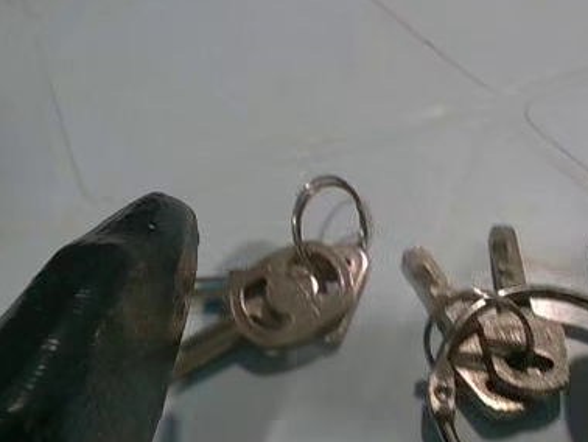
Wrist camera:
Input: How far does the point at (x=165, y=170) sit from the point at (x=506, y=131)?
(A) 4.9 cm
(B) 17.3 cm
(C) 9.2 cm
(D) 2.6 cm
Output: (C)
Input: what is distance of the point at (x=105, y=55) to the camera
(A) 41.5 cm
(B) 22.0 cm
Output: (B)
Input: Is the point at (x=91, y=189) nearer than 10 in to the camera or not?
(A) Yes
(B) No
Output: (A)
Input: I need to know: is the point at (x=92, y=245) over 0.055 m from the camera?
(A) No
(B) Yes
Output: (B)
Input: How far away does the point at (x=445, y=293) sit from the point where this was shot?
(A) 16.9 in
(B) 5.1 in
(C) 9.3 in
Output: (B)
